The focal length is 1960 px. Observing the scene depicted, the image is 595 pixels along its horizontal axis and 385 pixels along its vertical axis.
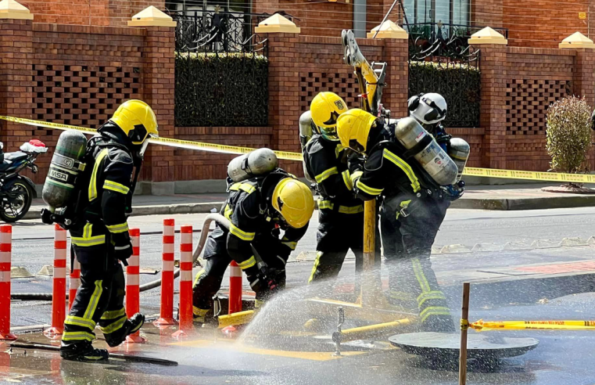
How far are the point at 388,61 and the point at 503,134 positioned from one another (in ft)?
14.7

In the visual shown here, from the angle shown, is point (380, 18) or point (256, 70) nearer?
point (256, 70)

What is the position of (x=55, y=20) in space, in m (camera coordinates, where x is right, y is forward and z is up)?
(-4.96, 40.18, 3.51)

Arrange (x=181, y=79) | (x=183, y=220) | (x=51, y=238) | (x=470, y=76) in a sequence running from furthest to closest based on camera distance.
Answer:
(x=470, y=76) > (x=181, y=79) > (x=183, y=220) > (x=51, y=238)

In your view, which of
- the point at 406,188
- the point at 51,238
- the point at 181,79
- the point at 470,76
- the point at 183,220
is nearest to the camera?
the point at 406,188

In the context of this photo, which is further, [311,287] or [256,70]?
[256,70]

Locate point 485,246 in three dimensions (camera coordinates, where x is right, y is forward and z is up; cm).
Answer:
(233, 2441, -67)

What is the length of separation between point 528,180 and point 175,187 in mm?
11740

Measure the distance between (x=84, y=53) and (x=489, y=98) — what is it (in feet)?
40.9

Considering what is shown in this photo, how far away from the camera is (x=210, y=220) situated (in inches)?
612

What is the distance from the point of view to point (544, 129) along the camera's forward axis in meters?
45.9

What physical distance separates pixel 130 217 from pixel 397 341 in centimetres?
1806

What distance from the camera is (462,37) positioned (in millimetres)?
48250

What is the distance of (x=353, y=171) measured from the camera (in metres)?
15.2

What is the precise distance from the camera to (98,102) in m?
34.7

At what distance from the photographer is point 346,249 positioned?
15614 mm

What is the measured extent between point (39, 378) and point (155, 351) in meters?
1.79

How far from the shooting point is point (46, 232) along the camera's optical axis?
26404mm

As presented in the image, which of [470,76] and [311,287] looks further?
[470,76]

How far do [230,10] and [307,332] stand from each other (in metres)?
30.1

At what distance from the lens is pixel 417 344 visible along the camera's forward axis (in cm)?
1268

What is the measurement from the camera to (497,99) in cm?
4392

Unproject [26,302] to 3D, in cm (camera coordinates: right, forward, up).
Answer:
(-232, 1678, -94)
